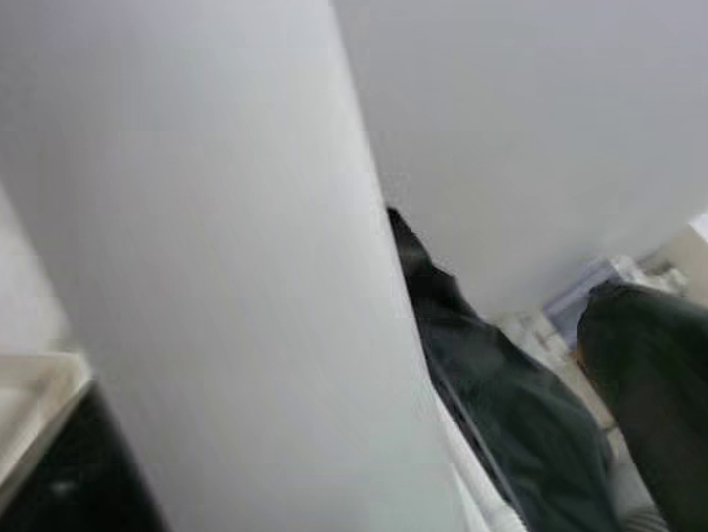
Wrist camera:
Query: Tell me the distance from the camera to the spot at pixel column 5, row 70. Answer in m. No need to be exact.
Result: 0.05
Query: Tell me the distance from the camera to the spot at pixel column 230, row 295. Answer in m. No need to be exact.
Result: 0.05
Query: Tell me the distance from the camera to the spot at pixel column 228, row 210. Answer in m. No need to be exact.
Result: 0.05
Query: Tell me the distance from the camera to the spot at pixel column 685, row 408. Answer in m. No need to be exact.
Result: 0.07
